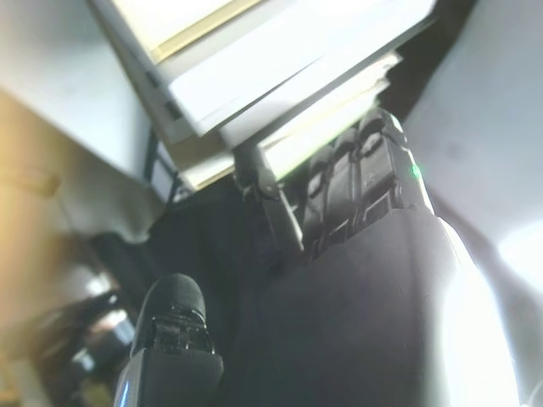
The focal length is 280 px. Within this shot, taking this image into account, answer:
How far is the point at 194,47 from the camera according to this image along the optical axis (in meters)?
0.093

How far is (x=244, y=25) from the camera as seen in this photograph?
96mm

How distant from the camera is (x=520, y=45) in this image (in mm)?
229

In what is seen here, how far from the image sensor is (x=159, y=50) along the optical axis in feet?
0.292

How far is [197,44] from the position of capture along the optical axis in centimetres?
9.4

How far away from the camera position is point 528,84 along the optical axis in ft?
0.798

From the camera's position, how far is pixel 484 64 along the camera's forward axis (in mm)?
264

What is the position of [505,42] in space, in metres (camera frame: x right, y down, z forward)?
(0.187, -0.152, 0.238)

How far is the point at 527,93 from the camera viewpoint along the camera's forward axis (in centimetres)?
24.9

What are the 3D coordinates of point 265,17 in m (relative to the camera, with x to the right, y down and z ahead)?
(-0.009, -0.070, 0.097)

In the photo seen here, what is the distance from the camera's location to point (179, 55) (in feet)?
0.303
